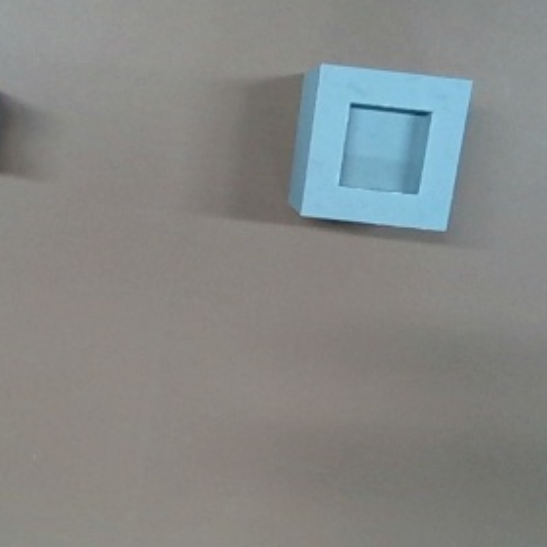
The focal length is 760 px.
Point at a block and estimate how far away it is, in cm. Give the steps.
Pixel: (381, 132)
Opposite edges: (371, 222), (388, 72)
Span in pixels = sqrt((388 - 371)^2 + (222 - 72)^2) = 151 px
Real span ≈ 8.9 cm
Distance from the camera = focal length * real span / span in pixels = 760 * 8.9 / 151 = 44.8 cm
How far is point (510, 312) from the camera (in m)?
0.553
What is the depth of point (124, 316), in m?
0.557
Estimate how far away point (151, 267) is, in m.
0.549
